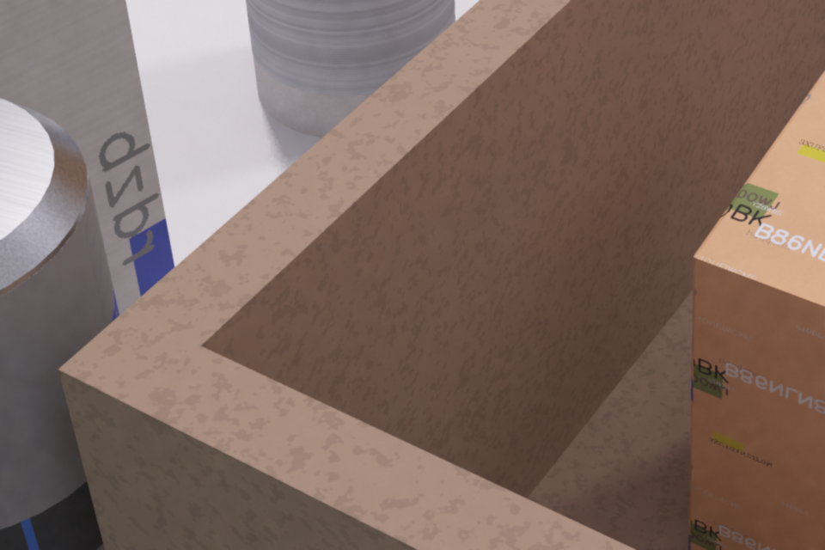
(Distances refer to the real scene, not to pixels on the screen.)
As the crow flies, the spot at x=284, y=533 to the spot at x=168, y=188 is 24.5 centimetres.
The range from the camera to the spot at x=335, y=337 is 25.8 centimetres.
The straight-line distance between the spot at x=26, y=100 and the spot at x=76, y=536 is 12.1 centimetres.
